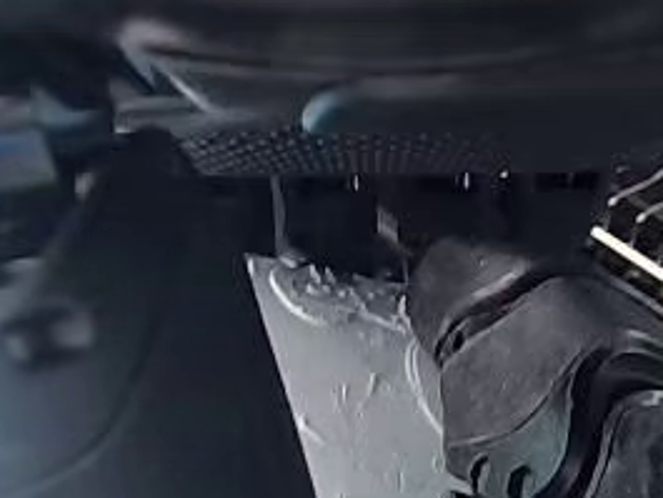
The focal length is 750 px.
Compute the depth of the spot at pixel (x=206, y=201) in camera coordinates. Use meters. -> About 0.06 m from the camera.
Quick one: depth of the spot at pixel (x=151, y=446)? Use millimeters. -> The depth is 55 mm.
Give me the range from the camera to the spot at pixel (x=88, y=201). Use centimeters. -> About 5 cm from the camera.
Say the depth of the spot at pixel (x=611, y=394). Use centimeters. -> Around 7 cm.
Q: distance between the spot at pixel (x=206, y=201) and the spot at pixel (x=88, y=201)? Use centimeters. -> Estimated: 1 cm.
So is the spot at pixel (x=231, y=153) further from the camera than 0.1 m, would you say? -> no
